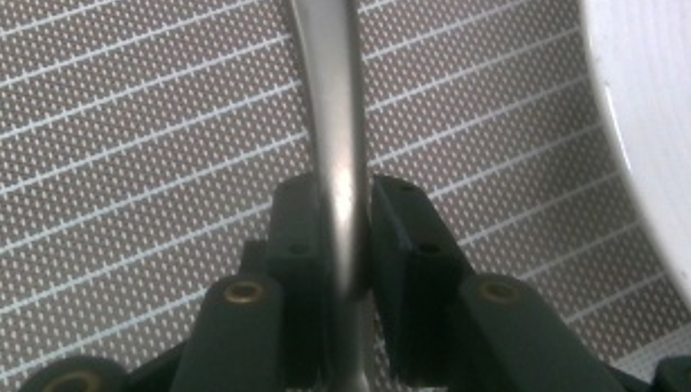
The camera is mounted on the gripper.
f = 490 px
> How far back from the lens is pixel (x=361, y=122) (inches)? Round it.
Depth: 4 in.
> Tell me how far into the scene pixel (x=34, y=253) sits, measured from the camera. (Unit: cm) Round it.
I'd say 10 cm.
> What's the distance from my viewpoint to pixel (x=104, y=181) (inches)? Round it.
The camera is 4 in from pixel (x=104, y=181).
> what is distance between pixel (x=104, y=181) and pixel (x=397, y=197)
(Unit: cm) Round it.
I'd say 7 cm.
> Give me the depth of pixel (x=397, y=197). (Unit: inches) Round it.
Maybe 3 in.
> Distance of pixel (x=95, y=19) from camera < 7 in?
yes
